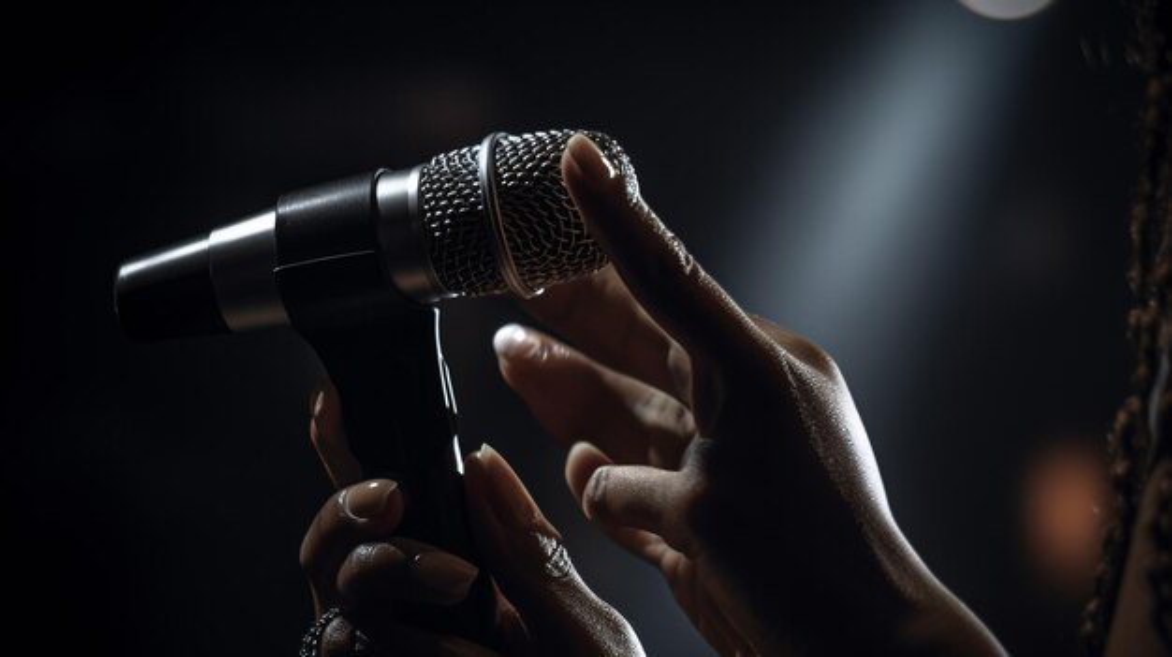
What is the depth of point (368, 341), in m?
0.666
